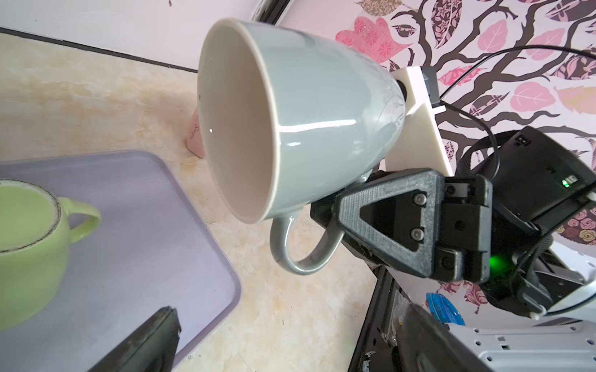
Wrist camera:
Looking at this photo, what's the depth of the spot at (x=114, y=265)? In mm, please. ~266 millimeters
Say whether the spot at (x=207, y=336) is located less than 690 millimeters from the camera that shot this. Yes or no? yes
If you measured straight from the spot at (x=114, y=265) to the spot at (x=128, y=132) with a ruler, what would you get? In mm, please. ~217 millimeters
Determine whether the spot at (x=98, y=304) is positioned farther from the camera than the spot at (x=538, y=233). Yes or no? yes
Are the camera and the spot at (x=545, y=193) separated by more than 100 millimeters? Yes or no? yes
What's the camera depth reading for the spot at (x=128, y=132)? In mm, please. ~385 millimeters
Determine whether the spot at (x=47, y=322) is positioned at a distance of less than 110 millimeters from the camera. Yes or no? no
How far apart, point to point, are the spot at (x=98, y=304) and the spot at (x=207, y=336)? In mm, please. ~119 millimeters
